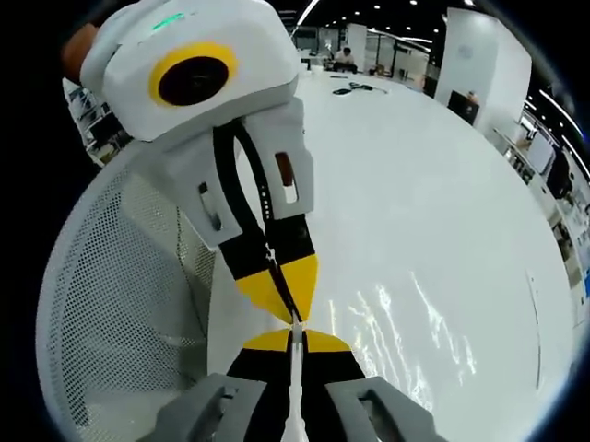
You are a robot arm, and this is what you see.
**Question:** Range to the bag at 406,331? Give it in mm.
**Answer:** The bag at 406,331 lies at roughly 164 millimetres from the camera.

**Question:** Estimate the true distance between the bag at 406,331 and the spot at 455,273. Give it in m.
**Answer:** Between the bag at 406,331 and the spot at 455,273, the distance is 0.118 metres.

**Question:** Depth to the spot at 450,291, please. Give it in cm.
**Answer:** The estimated depth of the spot at 450,291 from the camera is 18.2 centimetres.

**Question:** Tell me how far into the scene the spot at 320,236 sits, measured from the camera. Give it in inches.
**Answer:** The estimated depth of the spot at 320,236 from the camera is 9.1 inches.

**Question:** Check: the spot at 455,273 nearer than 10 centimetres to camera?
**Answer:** nope

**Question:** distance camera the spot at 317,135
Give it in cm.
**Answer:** From the viewpoint of this photo, the spot at 317,135 is 37.4 centimetres away.

